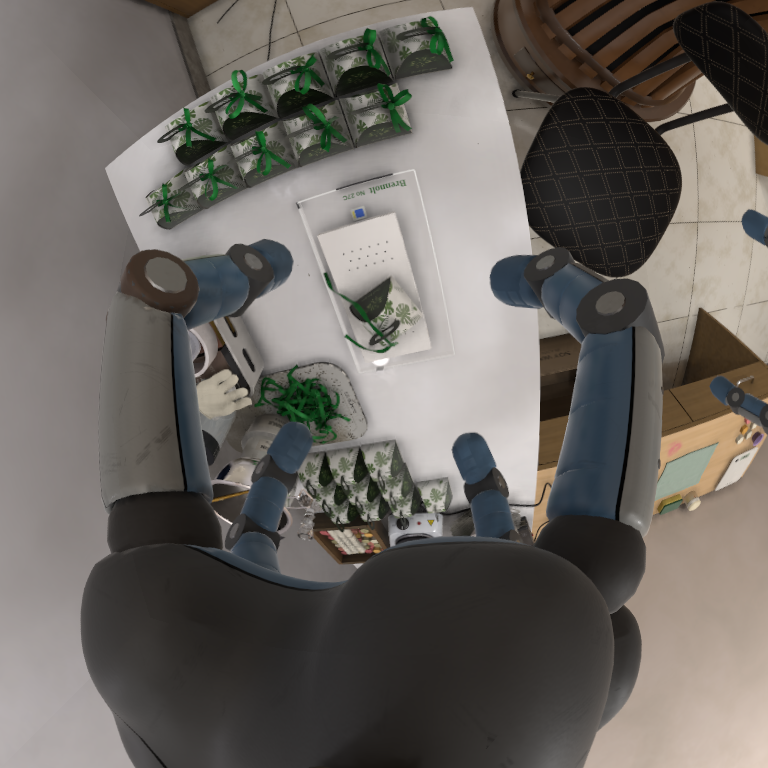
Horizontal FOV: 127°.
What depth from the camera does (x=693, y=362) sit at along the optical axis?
1227 mm

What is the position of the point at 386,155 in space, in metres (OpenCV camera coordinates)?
(0.003, -0.269, 0.346)

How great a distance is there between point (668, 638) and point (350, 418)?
127.9cm

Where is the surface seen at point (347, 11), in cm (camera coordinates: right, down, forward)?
(-11.1, -113.0, 60.3)

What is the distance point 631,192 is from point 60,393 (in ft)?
3.65

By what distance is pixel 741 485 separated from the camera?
881mm

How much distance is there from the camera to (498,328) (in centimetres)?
47.9

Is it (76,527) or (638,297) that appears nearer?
(638,297)

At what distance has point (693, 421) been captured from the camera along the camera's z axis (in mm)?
736

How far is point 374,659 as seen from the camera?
0.02m

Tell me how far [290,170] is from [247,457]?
41.2 cm

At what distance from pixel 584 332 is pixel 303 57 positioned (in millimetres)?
395

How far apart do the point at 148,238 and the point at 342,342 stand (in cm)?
34.8

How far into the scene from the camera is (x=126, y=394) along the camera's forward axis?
0.174 feet

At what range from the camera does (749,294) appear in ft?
3.29

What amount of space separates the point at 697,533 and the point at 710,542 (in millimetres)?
74

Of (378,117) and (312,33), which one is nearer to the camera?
(378,117)

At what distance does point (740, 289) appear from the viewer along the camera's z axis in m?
1.00

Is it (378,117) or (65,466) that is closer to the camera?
(378,117)

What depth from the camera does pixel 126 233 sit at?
493 mm

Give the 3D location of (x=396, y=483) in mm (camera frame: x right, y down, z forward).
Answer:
(24, 190, 642)

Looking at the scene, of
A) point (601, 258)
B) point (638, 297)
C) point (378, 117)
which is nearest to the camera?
point (638, 297)

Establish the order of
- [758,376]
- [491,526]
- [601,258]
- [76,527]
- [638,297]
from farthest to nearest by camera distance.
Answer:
[758,376] → [601,258] → [76,527] → [491,526] → [638,297]
